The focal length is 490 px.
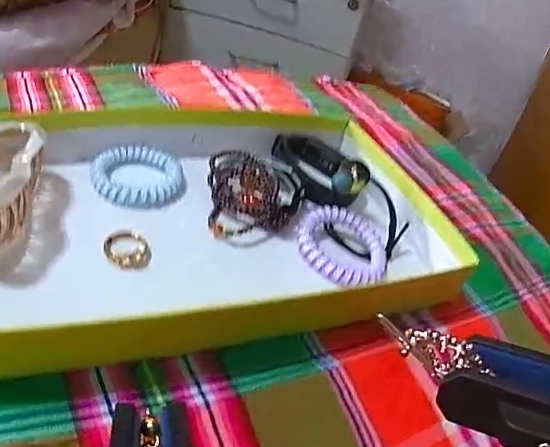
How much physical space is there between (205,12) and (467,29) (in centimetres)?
81.8

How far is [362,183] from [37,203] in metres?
0.193

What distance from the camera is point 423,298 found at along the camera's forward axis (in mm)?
261

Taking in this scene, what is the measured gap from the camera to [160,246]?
0.238 metres

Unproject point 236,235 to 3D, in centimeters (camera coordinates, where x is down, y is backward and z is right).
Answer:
(0.7, -26.3, -2.1)

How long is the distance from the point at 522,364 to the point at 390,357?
10.1 centimetres

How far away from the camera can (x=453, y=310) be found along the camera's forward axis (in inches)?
11.17

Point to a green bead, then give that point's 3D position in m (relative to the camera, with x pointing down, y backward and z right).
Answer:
(346,179), at (-0.027, -0.298, 0.044)

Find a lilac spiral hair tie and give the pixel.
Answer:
(340, 245)

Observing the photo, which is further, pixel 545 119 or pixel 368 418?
pixel 545 119

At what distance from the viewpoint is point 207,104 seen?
1.185 feet

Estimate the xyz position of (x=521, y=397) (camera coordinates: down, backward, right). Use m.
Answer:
(0.047, -0.126, 0.076)

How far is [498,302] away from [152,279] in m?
0.230

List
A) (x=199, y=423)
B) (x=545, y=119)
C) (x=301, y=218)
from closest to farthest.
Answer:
1. (x=199, y=423)
2. (x=301, y=218)
3. (x=545, y=119)

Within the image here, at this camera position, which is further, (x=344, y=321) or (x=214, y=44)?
(x=214, y=44)

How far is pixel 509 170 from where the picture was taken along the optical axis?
55.45 inches

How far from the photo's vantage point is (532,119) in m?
1.319

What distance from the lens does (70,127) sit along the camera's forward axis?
0.858ft

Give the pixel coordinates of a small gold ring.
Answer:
(128, 249)

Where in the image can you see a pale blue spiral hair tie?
(137, 176)

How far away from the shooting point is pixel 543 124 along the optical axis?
124.9 cm

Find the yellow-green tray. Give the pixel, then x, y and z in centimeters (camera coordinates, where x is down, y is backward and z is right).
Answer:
(155, 336), at (4.2, -17.6, -4.4)
